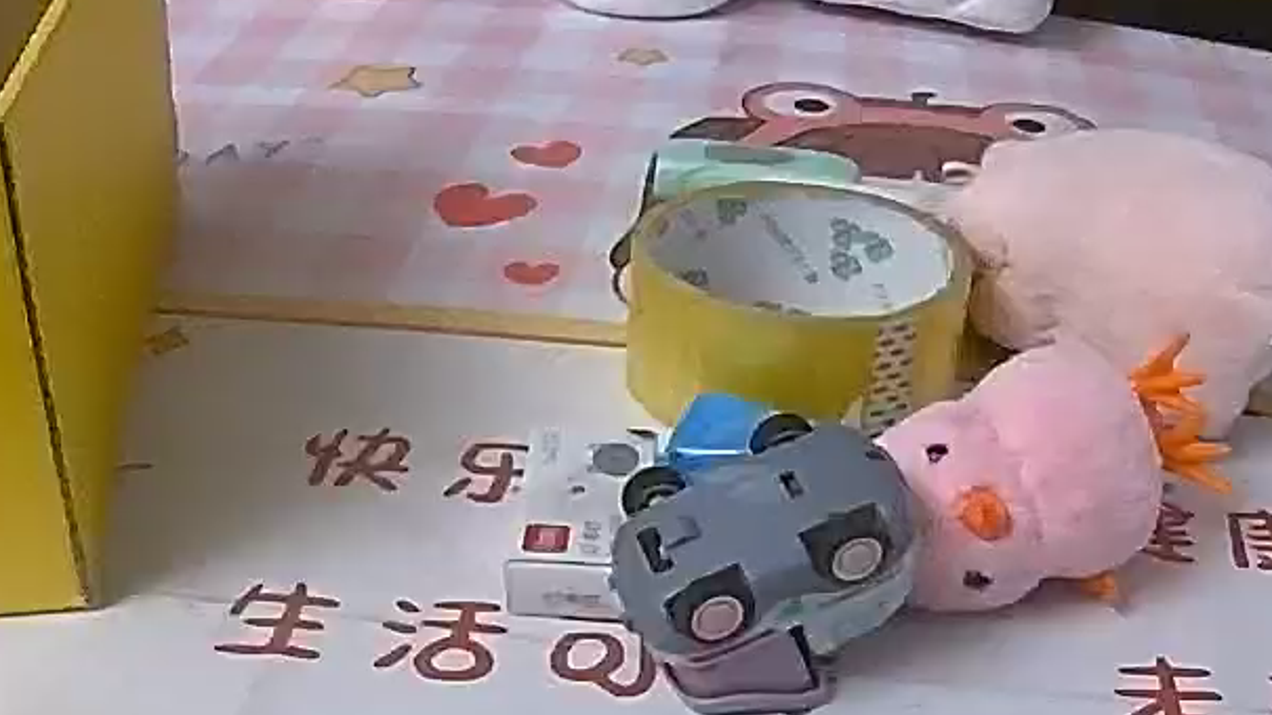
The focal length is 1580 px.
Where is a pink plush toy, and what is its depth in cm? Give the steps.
Location: (1037, 472)
Endpoints: (1031, 350), (1081, 581)
Span in the image = √((1081 - 1031)² + (581 - 350)²) = 236 px
Physical span ≈ 5.2 cm
Distance from the camera = focal length × physical span / span in the image = 1580 × 5.2 / 236 = 34.8 cm
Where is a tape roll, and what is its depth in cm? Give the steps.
Location: (768, 329)
Endpoints: (627, 298), (963, 312)
Span in the image = √((963 - 627)² + (312 - 298)²) = 336 px
Physical span ≈ 8.5 cm
Distance from the camera = focal length × physical span / span in the image = 1580 × 8.5 / 336 = 40.0 cm
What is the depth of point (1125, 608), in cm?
36.3
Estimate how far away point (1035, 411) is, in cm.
34.0
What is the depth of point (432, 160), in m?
0.527
